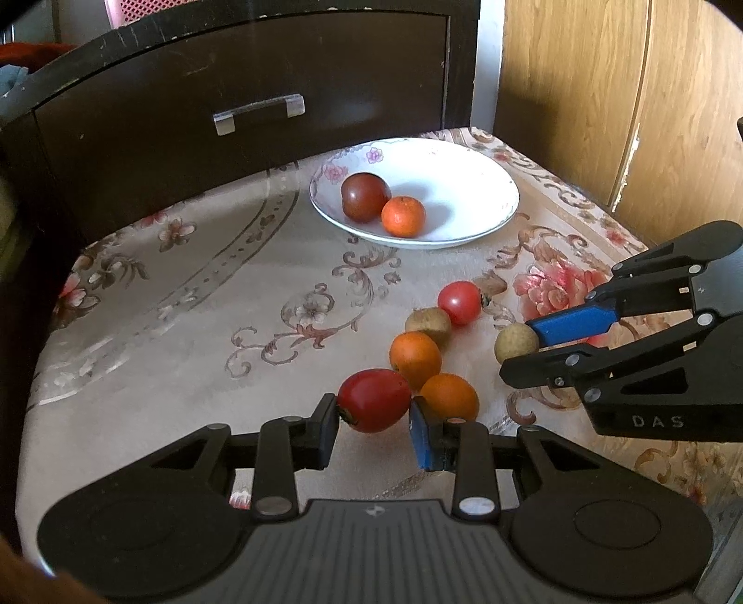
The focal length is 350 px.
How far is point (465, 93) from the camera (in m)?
0.366
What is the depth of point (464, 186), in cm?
31.6
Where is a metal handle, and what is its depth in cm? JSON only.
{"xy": [295, 101], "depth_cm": 28.3}
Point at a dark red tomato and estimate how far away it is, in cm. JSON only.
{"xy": [375, 397], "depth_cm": 14.4}
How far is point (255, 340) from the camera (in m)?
0.221
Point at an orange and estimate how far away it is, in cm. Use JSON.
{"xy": [413, 353], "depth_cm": 18.5}
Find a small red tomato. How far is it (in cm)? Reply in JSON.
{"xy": [460, 298], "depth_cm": 21.4}
